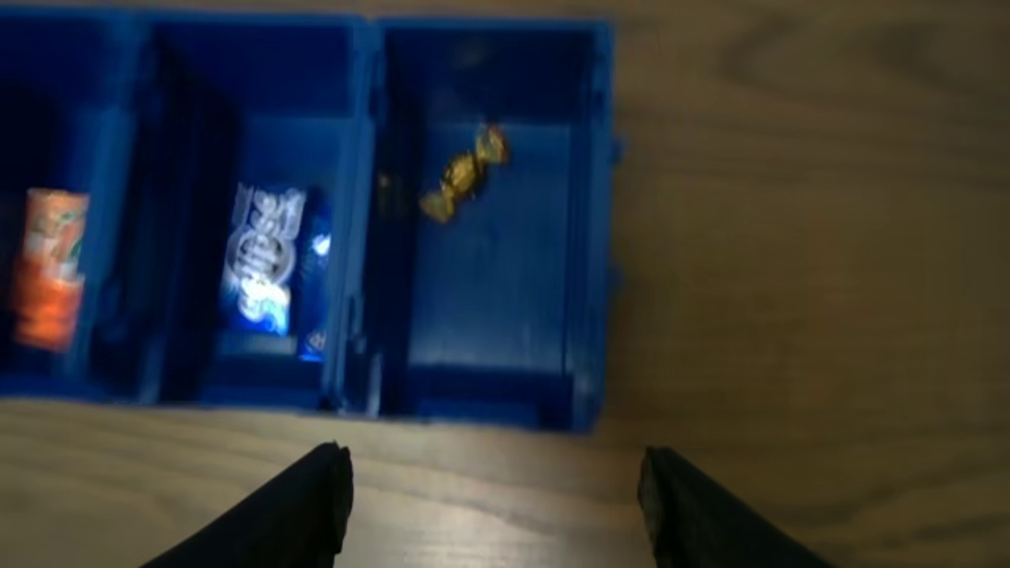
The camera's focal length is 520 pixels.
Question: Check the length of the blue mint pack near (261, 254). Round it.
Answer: Approx. 3 in

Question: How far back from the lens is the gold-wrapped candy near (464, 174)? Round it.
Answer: Approx. 11 in

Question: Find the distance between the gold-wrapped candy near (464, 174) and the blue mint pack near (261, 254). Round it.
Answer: Approx. 4 in

